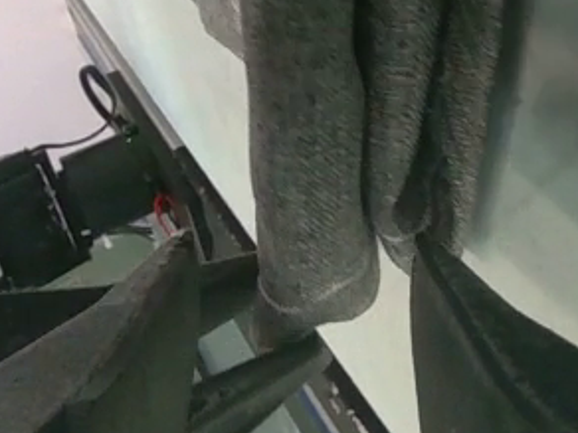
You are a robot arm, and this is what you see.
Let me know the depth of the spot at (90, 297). 180 mm.
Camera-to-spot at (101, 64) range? 762 mm.
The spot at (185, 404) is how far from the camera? 119 mm.
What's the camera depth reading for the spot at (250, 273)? 185 mm.
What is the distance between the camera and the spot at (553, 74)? 128 mm.
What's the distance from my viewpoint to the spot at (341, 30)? 132 mm.
